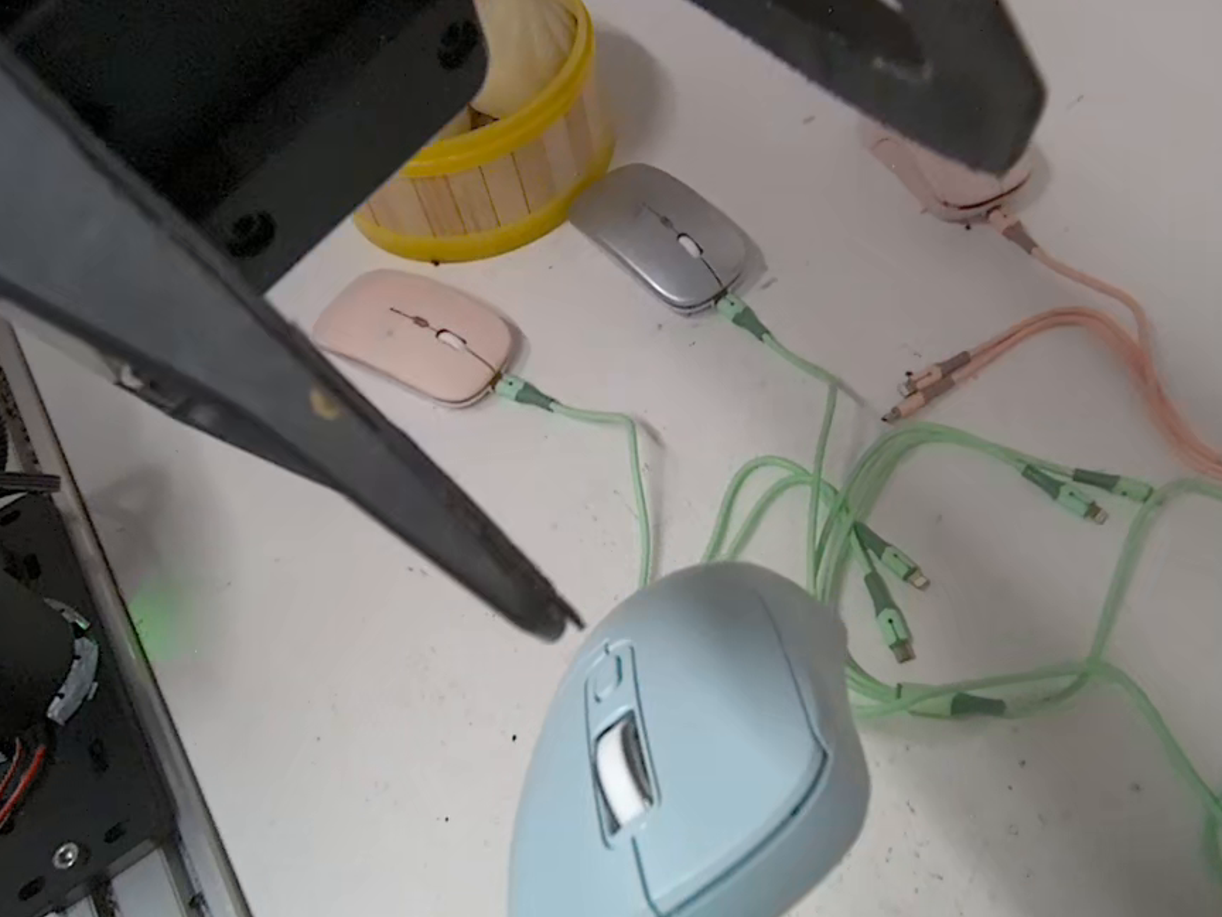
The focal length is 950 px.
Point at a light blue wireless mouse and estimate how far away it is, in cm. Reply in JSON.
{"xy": [692, 804], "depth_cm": 12.3}
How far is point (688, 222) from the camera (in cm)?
49.7
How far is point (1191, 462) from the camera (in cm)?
41.9
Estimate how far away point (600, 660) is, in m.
0.144
